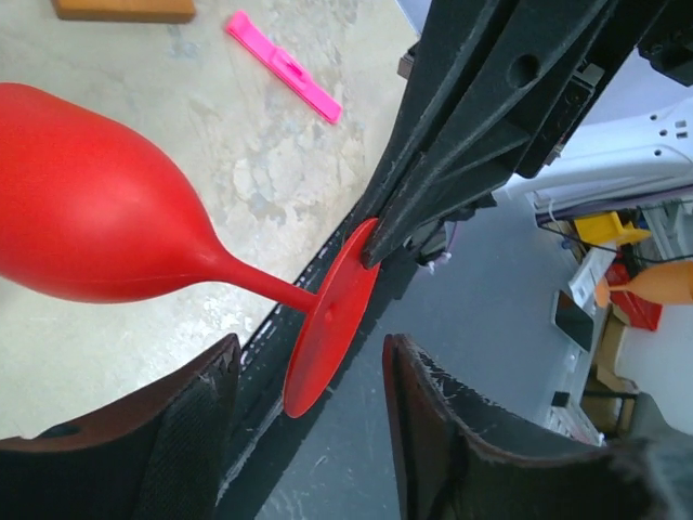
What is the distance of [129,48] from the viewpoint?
42.5 cm

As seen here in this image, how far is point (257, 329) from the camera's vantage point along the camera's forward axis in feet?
1.555

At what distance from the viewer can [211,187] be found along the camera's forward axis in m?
0.460

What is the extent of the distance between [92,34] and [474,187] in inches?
15.36

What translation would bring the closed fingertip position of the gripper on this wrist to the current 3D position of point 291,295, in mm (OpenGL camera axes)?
(-12, 14, -19)

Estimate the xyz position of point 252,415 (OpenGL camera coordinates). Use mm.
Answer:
(-91, -151, -451)

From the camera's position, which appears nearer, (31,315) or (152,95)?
(31,315)

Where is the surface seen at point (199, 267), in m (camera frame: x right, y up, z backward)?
(-0.054, -0.003, -0.173)

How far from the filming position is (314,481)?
18.95 inches

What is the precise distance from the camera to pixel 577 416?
804 millimetres

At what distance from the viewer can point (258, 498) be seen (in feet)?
1.443

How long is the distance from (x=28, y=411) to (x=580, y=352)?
0.874 metres

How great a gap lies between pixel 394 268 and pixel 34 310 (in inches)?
15.26

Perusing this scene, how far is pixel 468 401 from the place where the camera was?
9.3 centimetres

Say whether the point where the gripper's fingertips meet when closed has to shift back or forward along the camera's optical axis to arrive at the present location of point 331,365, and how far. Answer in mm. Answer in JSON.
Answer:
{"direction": "forward", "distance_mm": 33}

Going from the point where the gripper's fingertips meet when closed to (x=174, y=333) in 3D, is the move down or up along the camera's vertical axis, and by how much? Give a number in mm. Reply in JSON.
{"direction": "down", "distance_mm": 40}

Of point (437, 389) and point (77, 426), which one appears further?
point (437, 389)

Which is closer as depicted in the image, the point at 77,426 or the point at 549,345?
the point at 77,426

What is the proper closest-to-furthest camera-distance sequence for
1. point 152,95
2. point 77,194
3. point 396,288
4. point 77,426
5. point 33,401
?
point 77,426
point 77,194
point 33,401
point 152,95
point 396,288

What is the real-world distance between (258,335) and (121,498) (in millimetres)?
408

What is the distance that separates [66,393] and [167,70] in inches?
11.89

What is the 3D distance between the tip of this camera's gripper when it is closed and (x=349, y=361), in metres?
0.392

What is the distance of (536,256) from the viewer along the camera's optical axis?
0.822 m

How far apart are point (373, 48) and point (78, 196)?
56.5 centimetres

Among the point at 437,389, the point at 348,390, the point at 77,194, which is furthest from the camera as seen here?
the point at 348,390

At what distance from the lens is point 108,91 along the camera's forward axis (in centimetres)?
40.9

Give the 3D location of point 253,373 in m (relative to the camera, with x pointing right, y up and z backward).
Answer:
(-0.092, -0.112, -0.460)
